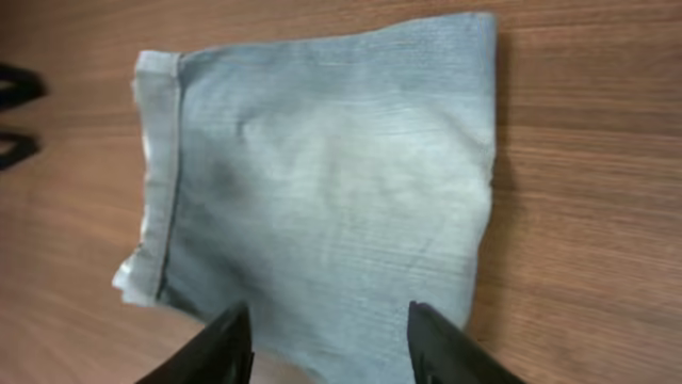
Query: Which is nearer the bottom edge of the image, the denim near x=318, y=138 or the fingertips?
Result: the fingertips
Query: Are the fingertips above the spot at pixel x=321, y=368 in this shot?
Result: yes
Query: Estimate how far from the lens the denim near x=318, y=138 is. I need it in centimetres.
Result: roughly 23.7 cm
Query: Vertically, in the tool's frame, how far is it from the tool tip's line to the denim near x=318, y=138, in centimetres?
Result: up by 0.5 cm
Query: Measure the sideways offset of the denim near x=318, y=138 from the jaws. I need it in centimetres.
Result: left by 1.5 cm
